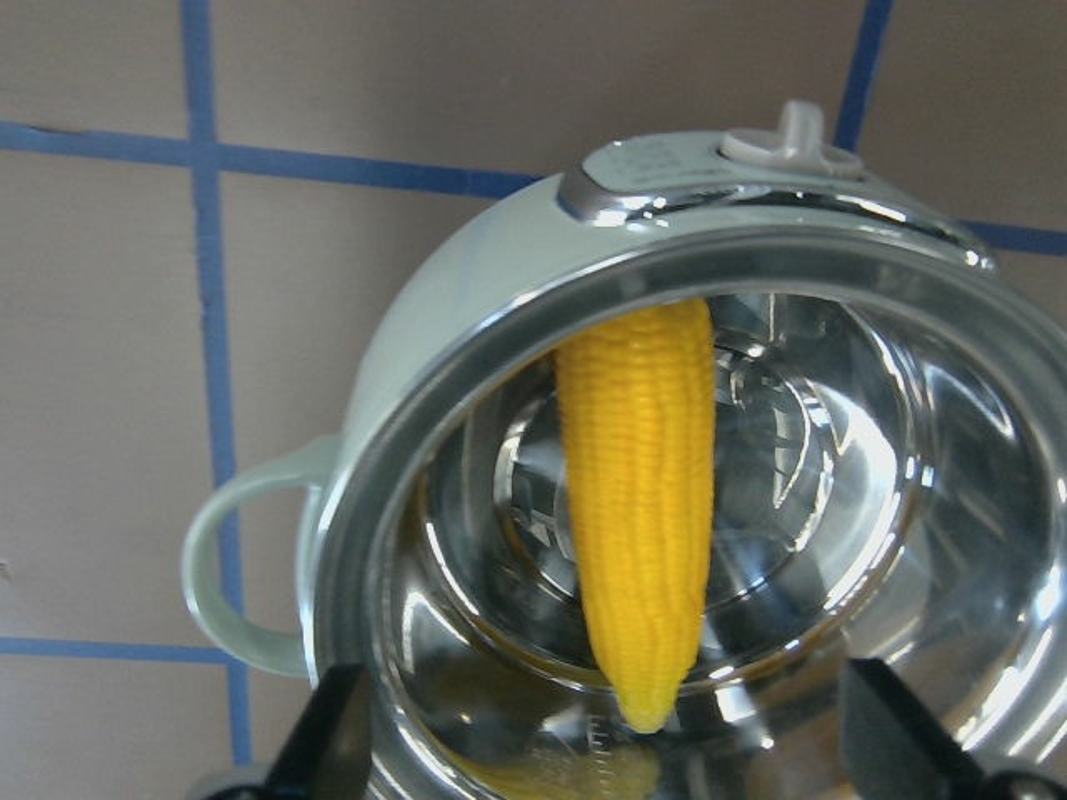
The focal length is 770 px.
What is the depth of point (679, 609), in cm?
26.1
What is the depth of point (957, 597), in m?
0.258
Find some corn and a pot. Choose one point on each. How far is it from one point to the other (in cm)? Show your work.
Corn: at (636, 375), depth ≈ 22.5 cm
Pot: at (891, 440), depth ≈ 27.2 cm
Gap across the image ≈ 9.8 cm
Depth gap = 27.2 - 22.5 = 4.7 cm
Straight-line distance = √(gap across the image² + depth gap²) = √(9.8² + 4.7²) = 10.9 cm
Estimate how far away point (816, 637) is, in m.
0.297
